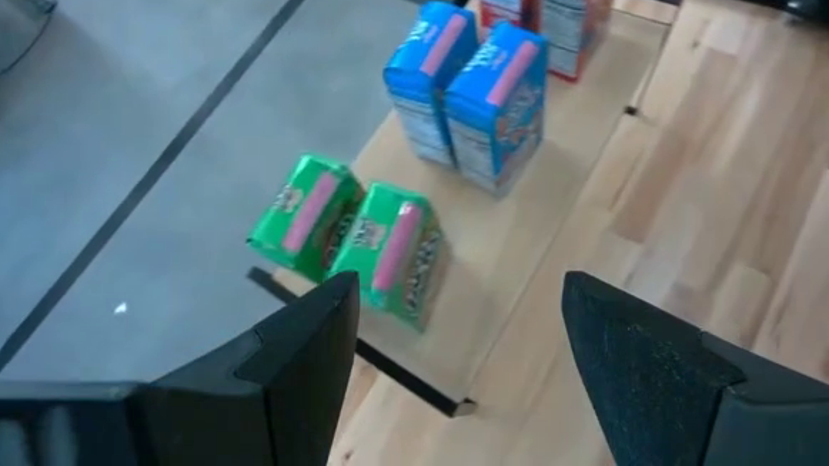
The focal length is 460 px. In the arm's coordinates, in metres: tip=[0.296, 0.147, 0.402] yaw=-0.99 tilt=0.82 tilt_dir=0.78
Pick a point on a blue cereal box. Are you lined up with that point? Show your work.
Blue cereal box: at (497, 93)
Going straight down, the gripper lands at: (520, 403)
Offset right in the picture: about 0.008 m, after correcting for the viewing angle (in raw pixels, the point is left of the landing spot)
Offset up in the picture: about 0.168 m
Picture right, in the arm's axes = (cos(yaw), sin(yaw)) = (cos(-0.99), sin(-0.99)) = (0.549, -0.836)
Picture up, in the arm's axes = (-sin(yaw), cos(yaw)) = (0.836, 0.549)
Move = offset right * picture right + offset up * picture up = 0.008 * (0.549, -0.836) + 0.168 * (0.836, 0.549) = (0.145, 0.086) m
Goal = tip + move = (0.296, 0.147) + (0.145, 0.086) = (0.441, 0.233) m
Length of the move = sqrt(0.145^2 + 0.086^2) = 0.169 m
Lined up (within 0.02 m)? 0.169 >= 0.02, so no
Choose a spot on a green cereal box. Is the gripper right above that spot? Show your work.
Green cereal box: at (300, 231)
Going straight down, the gripper lands at: (520, 403)
Offset right in the picture: about -0.120 m
Offset up in the picture: about 0.083 m
Picture right, in the arm's axes = (cos(yaw), sin(yaw)) = (cos(-0.99), sin(-0.99)) = (0.549, -0.836)
Picture up, in the arm's axes = (-sin(yaw), cos(yaw)) = (0.836, 0.549)
Move = offset right * picture right + offset up * picture up = -0.120 * (0.549, -0.836) + 0.083 * (0.836, 0.549) = (0.004, 0.146) m
Goal = tip + move = (0.296, 0.147) + (0.004, 0.146) = (0.300, 0.293) m
Length of the move = sqrt(0.004^2 + 0.146^2) = 0.146 m
Lined up (within 0.02 m)? 0.146 >= 0.02, so no
